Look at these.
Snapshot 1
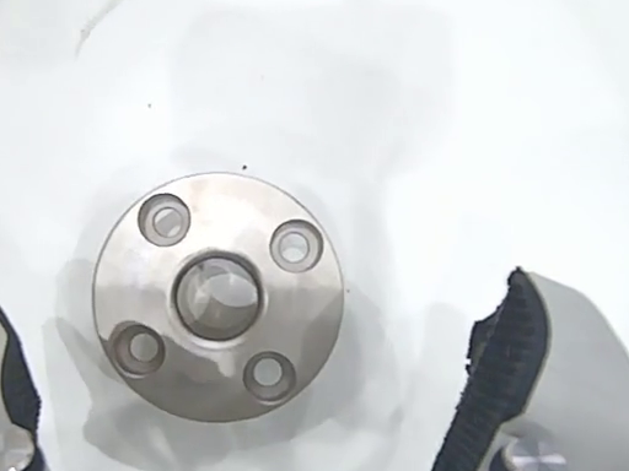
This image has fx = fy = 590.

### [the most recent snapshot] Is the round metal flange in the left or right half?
left

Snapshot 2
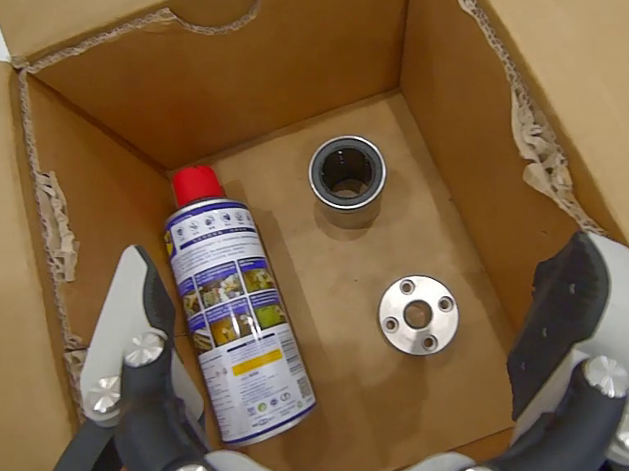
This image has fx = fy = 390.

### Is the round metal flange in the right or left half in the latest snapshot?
right

